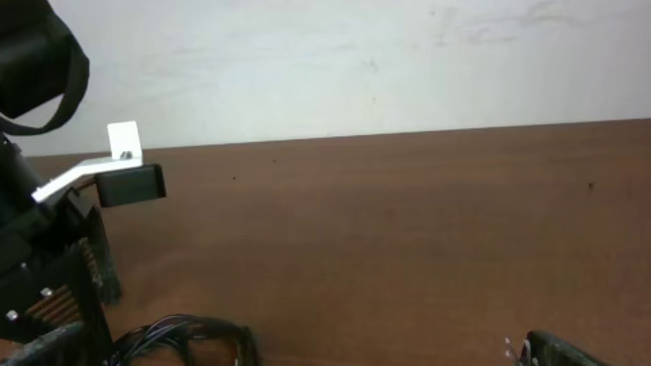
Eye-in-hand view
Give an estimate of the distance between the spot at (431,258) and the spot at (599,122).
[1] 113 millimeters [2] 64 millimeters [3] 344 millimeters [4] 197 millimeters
3
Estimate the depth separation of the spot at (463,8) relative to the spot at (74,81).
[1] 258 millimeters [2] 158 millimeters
1
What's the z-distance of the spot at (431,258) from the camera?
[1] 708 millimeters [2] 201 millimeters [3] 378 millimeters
3
